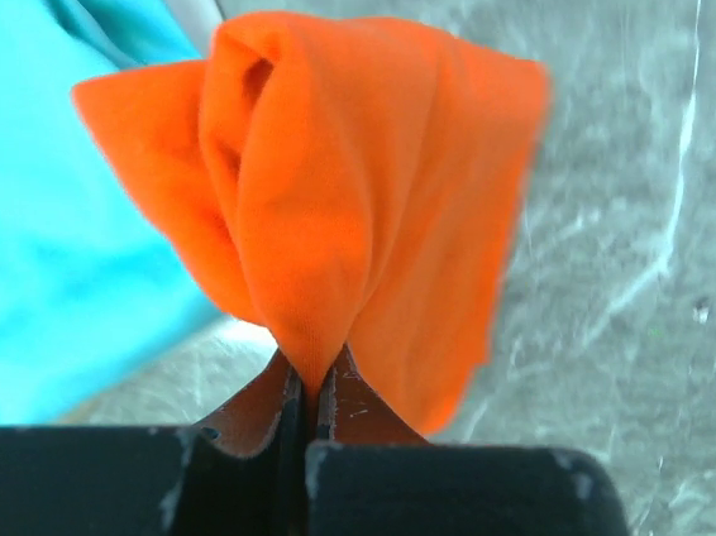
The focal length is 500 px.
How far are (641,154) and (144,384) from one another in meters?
0.34

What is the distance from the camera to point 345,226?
0.435ft

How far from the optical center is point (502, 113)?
0.809 feet

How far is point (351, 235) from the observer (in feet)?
0.44

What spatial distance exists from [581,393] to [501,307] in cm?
7.9

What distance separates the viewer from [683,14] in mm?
274

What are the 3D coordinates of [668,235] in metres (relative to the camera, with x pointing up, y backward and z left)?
(0.019, -0.297, -0.184)

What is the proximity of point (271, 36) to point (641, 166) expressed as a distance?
0.821 feet

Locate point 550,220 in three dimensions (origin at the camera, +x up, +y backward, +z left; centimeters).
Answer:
(2.8, -29.8, -11.4)

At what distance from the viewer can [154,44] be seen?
235 millimetres

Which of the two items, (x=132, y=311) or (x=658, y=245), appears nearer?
(x=132, y=311)

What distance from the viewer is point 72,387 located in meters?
0.25

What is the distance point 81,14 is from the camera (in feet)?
0.69

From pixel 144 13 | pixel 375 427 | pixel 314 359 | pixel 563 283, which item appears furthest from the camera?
pixel 563 283

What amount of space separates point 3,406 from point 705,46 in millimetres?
423

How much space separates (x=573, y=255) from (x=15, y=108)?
30.4 centimetres

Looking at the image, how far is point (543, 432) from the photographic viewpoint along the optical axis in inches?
12.83

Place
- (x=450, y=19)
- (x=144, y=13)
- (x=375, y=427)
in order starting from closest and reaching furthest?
(x=375, y=427), (x=144, y=13), (x=450, y=19)

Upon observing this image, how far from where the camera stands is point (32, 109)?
8.64 inches

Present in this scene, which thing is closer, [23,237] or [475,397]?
[23,237]

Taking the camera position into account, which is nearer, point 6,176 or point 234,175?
point 234,175

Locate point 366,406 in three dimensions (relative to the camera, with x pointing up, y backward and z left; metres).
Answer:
(-0.025, -0.089, -0.001)
